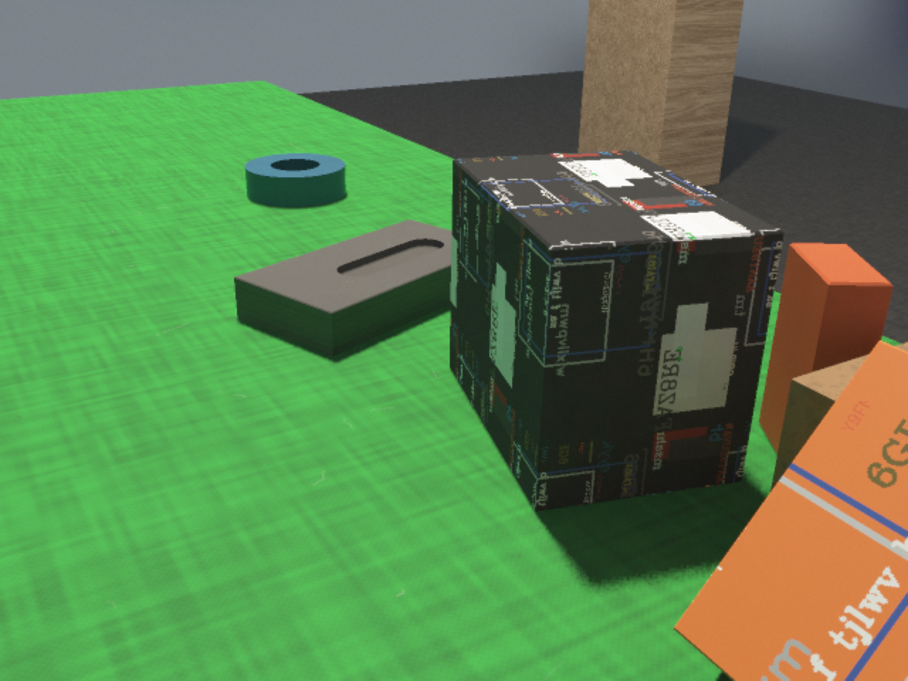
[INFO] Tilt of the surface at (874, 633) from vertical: 41 degrees
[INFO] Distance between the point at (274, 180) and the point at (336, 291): 204 millimetres
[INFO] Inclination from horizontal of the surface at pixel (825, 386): 1 degree
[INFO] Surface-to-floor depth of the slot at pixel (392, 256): 4 millimetres
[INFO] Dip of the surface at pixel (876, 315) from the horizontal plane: 90 degrees
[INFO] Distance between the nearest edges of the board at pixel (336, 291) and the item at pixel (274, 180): 110 millimetres
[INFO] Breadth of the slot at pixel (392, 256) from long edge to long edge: 19 millimetres
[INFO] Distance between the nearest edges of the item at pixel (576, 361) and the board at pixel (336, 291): 44 millimetres
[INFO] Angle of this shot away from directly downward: 65 degrees
